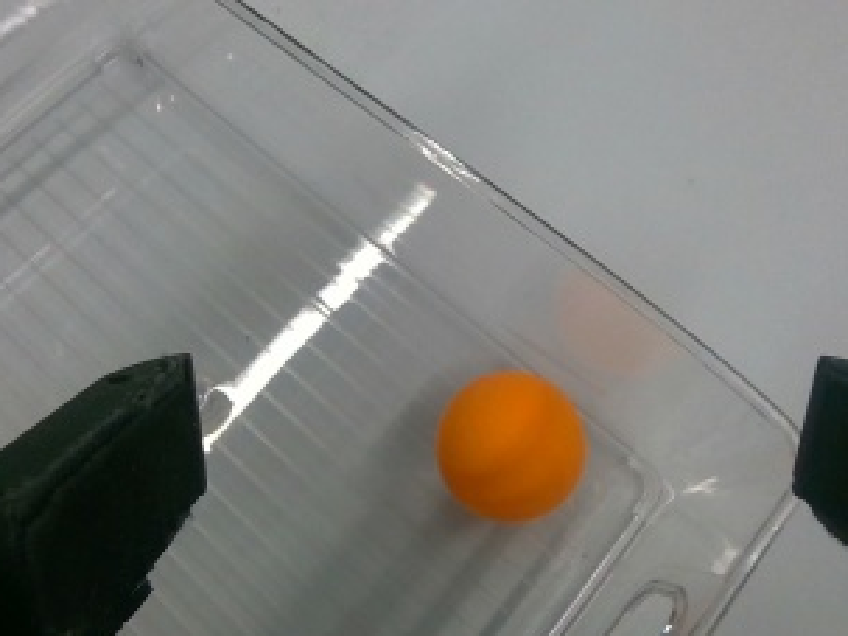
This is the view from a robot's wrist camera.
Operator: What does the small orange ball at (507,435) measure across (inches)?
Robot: 1.5 inches
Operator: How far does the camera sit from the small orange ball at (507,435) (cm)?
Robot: 14.9 centimetres
